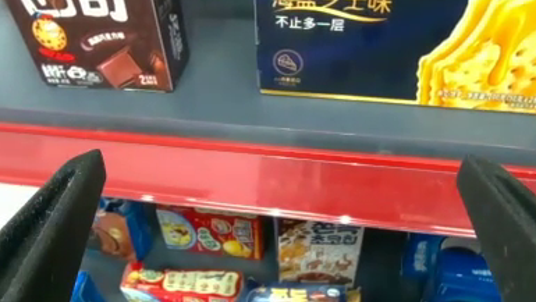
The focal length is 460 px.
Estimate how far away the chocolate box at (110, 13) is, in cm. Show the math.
True size ≈ 9.5 cm
Edges: (11, 13), (180, 13)
Apparent size = 180 - 11 = 169 px
Depth = focal length × true size / apparent size = 460 × 9.5 / 169 = 25.9 cm
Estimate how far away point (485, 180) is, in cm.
10.9
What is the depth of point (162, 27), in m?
0.25
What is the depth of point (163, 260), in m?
0.65
